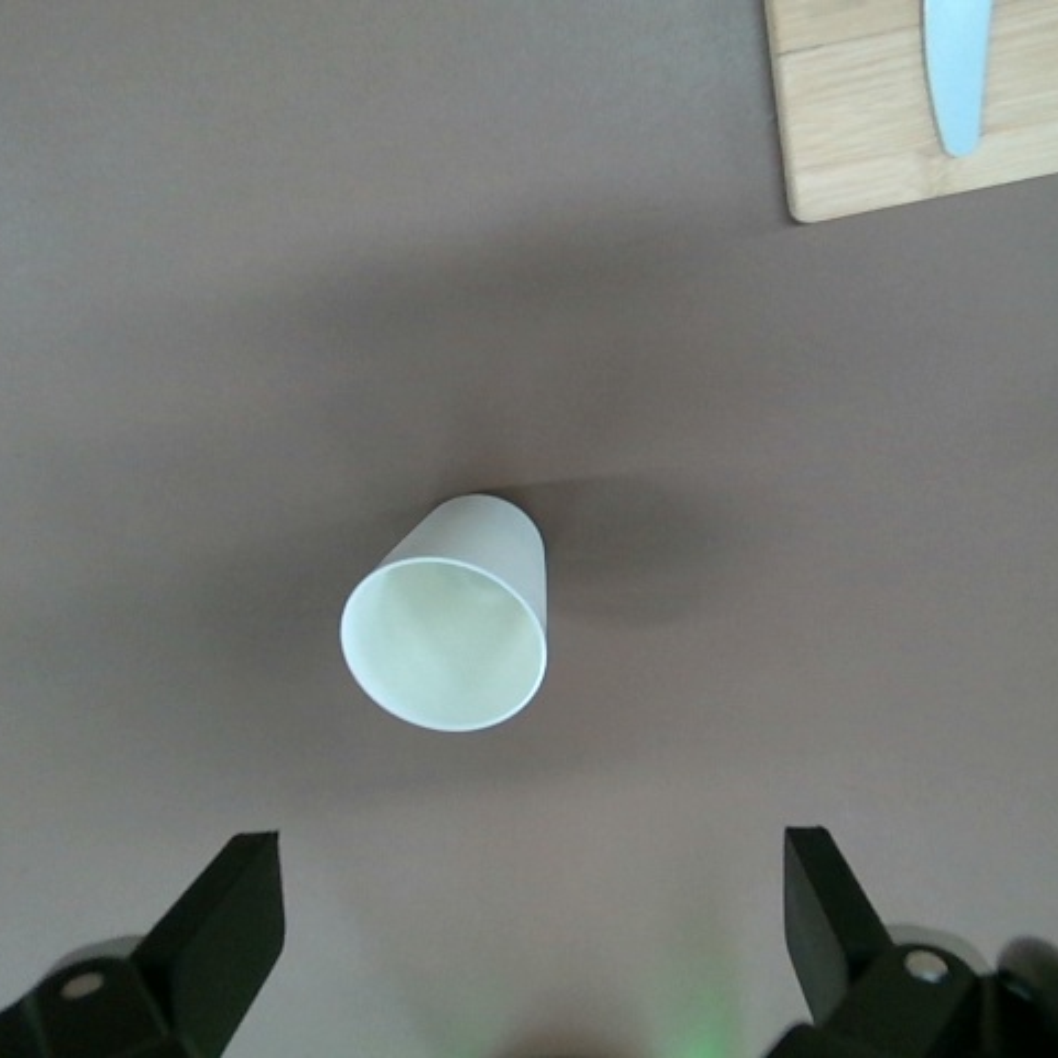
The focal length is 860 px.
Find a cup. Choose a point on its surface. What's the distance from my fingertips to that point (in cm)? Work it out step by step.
Where the fingertips would meet: at (532, 843), depth ~ 16.4 cm
Cup: at (439, 660), depth ~ 34.6 cm
Forward = object depth - fingertip depth = 34.6 - 16.4 = 18.2 cm
Right of the fingertips ~ -5.0 cm
Down from the fingertips ~ -0.8 cm
Distance = sqrt(forward**2 + right**2 + down**2) = sqrt(18.2**2 + (-5.0)**2 + (-0.8)**2) = 18.9 cm
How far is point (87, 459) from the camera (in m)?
0.379
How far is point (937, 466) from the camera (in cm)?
35.2
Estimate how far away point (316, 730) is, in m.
0.437
